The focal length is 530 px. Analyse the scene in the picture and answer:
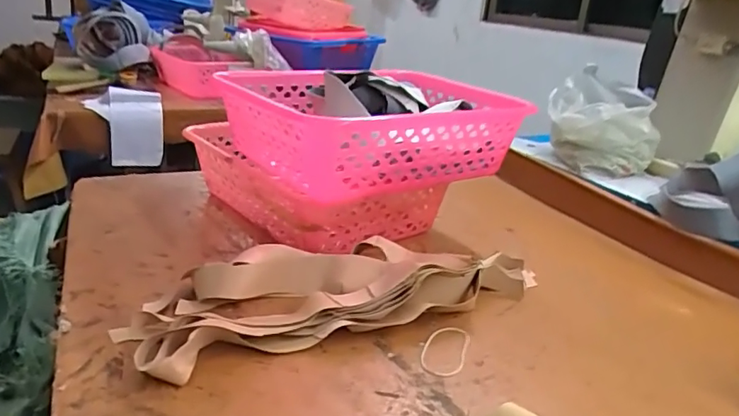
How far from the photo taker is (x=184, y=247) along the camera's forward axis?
76.1cm

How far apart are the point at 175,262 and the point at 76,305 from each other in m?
0.15

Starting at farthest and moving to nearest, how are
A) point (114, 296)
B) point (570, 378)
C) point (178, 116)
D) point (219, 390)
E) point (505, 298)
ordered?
point (178, 116) → point (505, 298) → point (114, 296) → point (570, 378) → point (219, 390)

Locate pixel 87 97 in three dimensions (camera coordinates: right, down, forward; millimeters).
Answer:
(-774, -304, 1462)

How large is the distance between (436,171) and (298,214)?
0.669ft

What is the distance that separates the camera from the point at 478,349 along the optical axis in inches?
24.11

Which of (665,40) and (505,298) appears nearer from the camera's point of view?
(505,298)

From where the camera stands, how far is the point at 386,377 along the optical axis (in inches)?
21.99

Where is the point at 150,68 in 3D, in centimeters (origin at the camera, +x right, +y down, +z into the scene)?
(-72.6, -46.1, 176.4)

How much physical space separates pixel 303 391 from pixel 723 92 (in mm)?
987

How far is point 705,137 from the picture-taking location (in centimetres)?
108.0

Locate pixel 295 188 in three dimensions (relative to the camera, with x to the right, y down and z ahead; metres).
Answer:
(-0.096, -0.025, 0.693)

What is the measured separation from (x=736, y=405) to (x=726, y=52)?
2.363ft

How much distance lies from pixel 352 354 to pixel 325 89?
441 mm

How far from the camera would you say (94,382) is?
0.51 m

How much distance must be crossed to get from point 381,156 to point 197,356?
1.035 feet

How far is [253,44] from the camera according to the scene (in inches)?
58.77

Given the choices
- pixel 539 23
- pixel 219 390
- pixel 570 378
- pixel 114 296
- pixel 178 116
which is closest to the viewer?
pixel 219 390

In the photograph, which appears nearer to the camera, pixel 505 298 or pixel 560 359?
pixel 560 359

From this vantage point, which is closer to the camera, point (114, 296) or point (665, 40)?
point (114, 296)

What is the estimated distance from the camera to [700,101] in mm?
1070

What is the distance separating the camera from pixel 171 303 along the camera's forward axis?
64.0cm

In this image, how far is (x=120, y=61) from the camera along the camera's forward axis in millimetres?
1555
